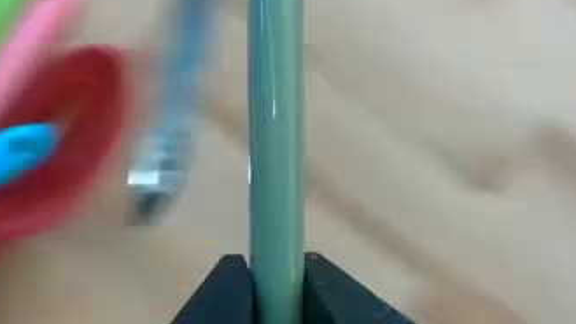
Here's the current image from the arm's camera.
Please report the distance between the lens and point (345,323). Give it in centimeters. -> Maybe 7.8 centimeters.
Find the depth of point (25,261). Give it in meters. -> It's 0.224 meters away.
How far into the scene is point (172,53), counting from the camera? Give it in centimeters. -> It's roughly 23.4 centimeters from the lens.
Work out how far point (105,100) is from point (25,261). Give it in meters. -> The distance is about 0.076 meters.
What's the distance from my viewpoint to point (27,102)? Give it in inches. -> It's about 8.6 inches away.
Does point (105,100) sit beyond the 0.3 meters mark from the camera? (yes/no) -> No.
